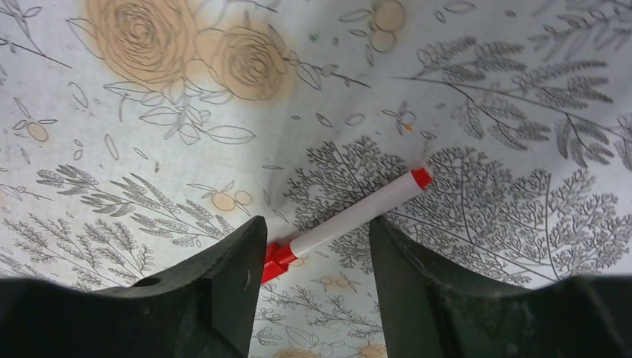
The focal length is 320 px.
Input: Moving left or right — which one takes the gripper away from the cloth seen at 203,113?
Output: Right
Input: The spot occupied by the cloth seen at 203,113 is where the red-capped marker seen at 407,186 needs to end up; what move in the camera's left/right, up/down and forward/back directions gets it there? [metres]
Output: Left 0.085 meters; up 0.030 meters; back 0.003 meters
